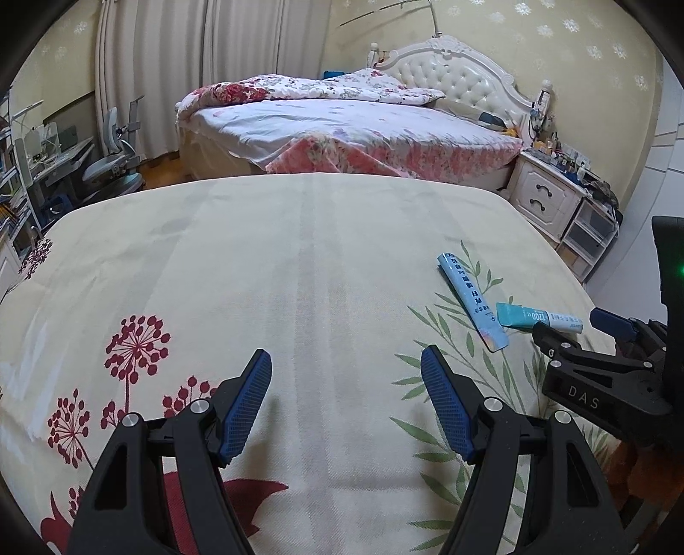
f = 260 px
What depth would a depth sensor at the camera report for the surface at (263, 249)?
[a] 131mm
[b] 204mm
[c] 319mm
b
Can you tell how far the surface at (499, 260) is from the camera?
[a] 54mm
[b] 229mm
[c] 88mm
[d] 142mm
b
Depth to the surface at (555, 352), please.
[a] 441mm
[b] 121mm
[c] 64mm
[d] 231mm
b
